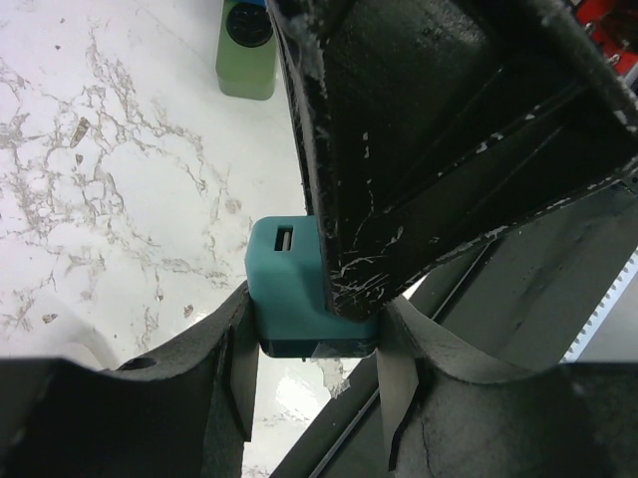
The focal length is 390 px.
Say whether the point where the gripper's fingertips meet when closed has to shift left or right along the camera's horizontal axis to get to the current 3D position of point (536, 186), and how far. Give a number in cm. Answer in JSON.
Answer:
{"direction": "right", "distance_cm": 4.1}

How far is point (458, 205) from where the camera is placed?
7.6cm

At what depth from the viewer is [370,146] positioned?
0.067 m

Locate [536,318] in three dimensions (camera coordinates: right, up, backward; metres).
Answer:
(0.196, -0.072, -0.358)

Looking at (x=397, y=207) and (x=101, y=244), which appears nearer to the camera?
(x=397, y=207)

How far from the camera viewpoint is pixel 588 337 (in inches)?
14.44

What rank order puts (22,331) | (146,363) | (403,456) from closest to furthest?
1. (146,363)
2. (403,456)
3. (22,331)

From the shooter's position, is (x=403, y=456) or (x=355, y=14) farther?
(x=403, y=456)

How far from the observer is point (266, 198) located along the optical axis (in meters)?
0.331

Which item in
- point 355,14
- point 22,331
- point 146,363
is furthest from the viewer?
point 22,331

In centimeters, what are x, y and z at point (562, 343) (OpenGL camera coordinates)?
(22.2, -9.6, -36.1)

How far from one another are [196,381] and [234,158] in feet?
0.925

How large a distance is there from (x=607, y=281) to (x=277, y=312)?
1.257 ft

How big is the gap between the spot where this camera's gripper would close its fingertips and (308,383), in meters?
0.207

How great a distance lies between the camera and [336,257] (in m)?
0.087

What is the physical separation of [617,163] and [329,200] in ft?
0.170

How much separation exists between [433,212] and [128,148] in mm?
308

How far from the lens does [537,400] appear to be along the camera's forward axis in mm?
42

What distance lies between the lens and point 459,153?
0.066m

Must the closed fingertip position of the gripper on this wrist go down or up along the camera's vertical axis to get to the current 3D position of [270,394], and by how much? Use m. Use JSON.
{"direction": "down", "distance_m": 0.109}

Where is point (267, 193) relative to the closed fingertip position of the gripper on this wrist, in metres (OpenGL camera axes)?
(-0.046, 0.058, -0.182)

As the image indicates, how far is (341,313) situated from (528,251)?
31.5 cm

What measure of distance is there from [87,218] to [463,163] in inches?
12.65

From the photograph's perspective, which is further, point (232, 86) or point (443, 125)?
point (232, 86)

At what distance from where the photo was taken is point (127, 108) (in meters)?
0.318

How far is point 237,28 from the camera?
0.305m

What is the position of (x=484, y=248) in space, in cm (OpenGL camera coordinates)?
(15.0, -0.7, -36.4)
